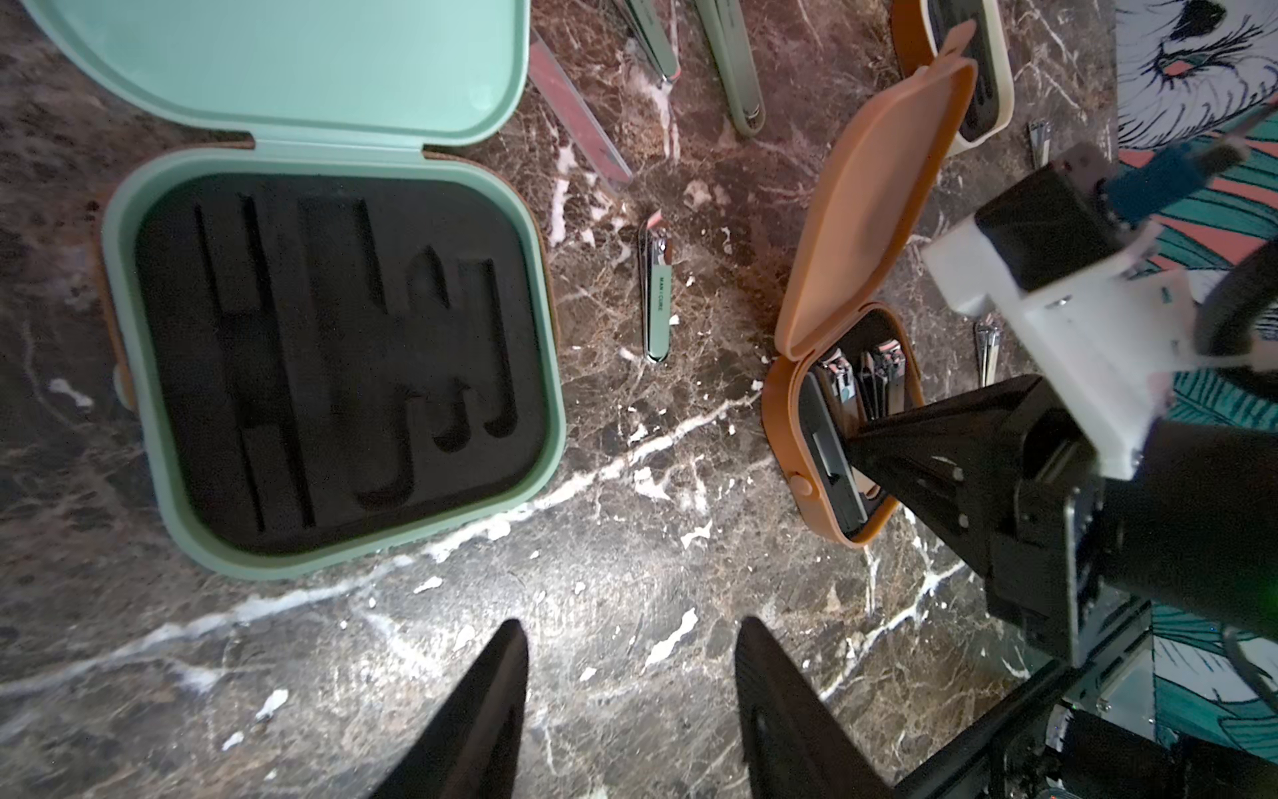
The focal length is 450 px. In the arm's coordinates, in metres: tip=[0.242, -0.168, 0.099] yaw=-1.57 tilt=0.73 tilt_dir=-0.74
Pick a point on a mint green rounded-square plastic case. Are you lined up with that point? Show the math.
Mint green rounded-square plastic case: at (554, 416)
Where the gripper would land if lowered vertically: (510, 540)
Error right in the picture ≈ 0.010 m
Error up in the picture ≈ 0.044 m
Picture right, in the arm's axes = (cos(yaw), sin(yaw)) = (cos(-1.57), sin(-1.57)) = (0.001, -1.000)
Picture up, in the arm's axes = (-sin(yaw), cos(yaw)) = (1.000, 0.001)
Move = error right × picture right + error up × picture up = 0.010 × (0.001, -1.000) + 0.044 × (1.000, 0.001) = (0.044, -0.010) m
Target = tip + move = (0.242, -0.168) + (0.044, -0.010) = (0.286, -0.178) m
Length of the move = √(0.044² + (-0.010)²) = 0.045 m
Lined up (within 0.02 m)? 0.045 ≥ 0.02, so no
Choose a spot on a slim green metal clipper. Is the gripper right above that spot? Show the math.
Slim green metal clipper: at (655, 297)
Where the gripper would land if lowered vertically: (510, 540)
Error right in the picture ≈ 0.059 m
Error up in the picture ≈ 0.091 m
Picture right, in the arm's axes = (cos(yaw), sin(yaw)) = (cos(-1.57), sin(-1.57)) = (0.001, -1.000)
Picture up, in the arm's axes = (-sin(yaw), cos(yaw)) = (1.000, 0.001)
Move = error right × picture right + error up × picture up = 0.059 × (0.001, -1.000) + 0.091 × (1.000, 0.001) = (0.091, -0.059) m
Target = tip + move = (0.242, -0.168) + (0.091, -0.059) = (0.333, -0.227) m
Length of the move = √(0.091² + (-0.059)²) = 0.108 m
Lined up (within 0.02 m)? 0.108 ≥ 0.02, so no
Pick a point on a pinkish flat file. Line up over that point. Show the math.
Pinkish flat file: at (582, 116)
Where the gripper would land if lowered vertically: (510, 540)
Error right in the picture ≈ 0.028 m
Error up in the picture ≈ 0.159 m
Picture right, in the arm's axes = (cos(yaw), sin(yaw)) = (cos(-1.57), sin(-1.57)) = (0.001, -1.000)
Picture up, in the arm's axes = (-sin(yaw), cos(yaw)) = (1.000, 0.001)
Move = error right × picture right + error up × picture up = 0.028 × (0.001, -1.000) + 0.159 × (1.000, 0.001) = (0.159, -0.028) m
Target = tip + move = (0.242, -0.168) + (0.159, -0.028) = (0.401, -0.196) m
Length of the move = √(0.159² + (-0.028)²) = 0.161 m
Lined up before the move (within 0.02 m)? 0.161 ≥ 0.02, so no
